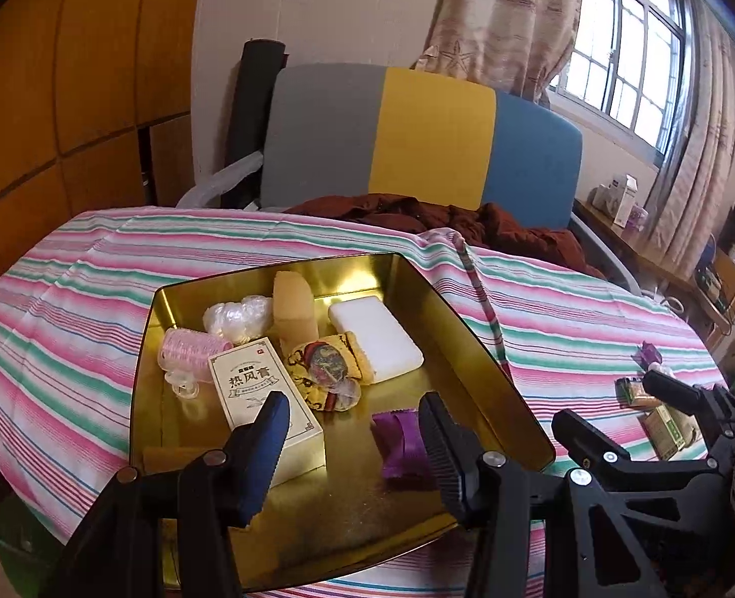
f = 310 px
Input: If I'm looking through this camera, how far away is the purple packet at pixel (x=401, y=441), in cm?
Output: I'd say 19.0 cm.
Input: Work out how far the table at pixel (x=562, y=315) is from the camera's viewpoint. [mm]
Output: 417 mm from the camera.
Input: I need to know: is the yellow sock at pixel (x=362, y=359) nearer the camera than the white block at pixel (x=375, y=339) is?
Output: Yes.
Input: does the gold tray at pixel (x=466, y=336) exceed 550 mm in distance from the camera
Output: No.
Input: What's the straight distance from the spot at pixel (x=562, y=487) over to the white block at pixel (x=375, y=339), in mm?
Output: Looks like 231 mm.
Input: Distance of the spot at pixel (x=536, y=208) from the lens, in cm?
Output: Roughly 95.6 cm from the viewpoint.
